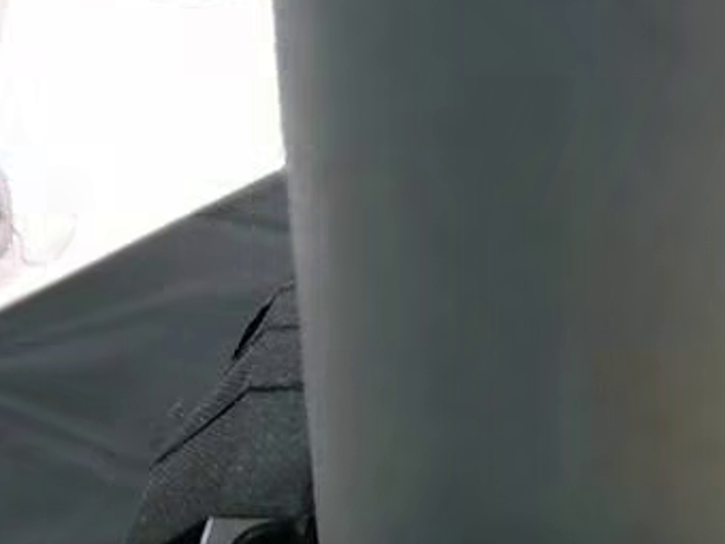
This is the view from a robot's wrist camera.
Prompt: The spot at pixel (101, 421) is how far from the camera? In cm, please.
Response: Looking through the camera, the spot at pixel (101, 421) is about 37.2 cm away.

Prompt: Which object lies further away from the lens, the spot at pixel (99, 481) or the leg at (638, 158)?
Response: Comparing the spot at pixel (99, 481) with the leg at (638, 158), the object at greater depth is the spot at pixel (99, 481).

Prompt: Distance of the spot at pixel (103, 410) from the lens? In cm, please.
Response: From where the picture was taken, the spot at pixel (103, 410) is about 37.7 cm away.

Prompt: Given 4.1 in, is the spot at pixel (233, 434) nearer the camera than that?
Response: Yes.

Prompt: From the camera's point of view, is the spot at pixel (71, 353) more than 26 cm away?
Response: Yes.

